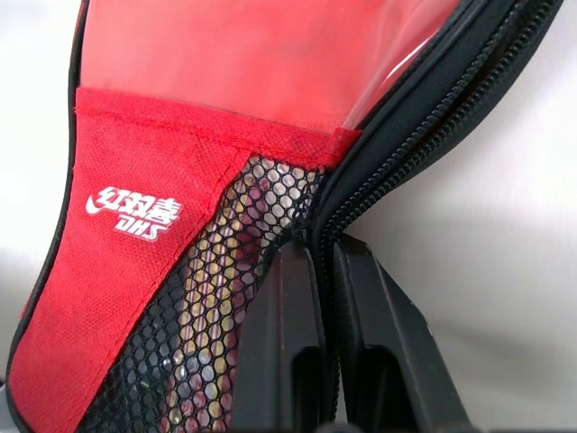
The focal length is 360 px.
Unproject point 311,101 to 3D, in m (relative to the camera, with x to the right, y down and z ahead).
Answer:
(0.007, -0.031, 0.095)

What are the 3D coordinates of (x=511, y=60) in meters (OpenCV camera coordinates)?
(0.046, -0.031, 0.071)

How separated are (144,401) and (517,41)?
0.412 feet

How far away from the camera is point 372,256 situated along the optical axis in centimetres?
7.6

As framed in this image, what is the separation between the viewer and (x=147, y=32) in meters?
0.127

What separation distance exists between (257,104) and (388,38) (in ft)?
0.126

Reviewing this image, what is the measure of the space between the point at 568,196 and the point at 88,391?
145 millimetres

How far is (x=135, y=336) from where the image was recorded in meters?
0.106

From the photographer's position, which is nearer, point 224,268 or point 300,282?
point 300,282

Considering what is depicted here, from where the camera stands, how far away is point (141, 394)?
10.0 centimetres

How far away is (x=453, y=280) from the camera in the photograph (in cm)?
9.6

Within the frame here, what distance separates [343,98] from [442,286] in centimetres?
5.7

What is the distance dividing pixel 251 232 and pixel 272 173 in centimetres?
1.7

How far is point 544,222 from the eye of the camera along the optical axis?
0.296ft

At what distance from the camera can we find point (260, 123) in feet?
0.323

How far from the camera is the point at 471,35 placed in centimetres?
7.2

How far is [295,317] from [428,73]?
0.186ft

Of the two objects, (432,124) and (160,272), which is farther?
(160,272)

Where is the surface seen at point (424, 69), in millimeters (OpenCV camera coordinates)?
(30, -31, 74)

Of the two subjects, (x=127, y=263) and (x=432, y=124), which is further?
(x=127, y=263)

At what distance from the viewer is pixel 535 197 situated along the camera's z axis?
91mm
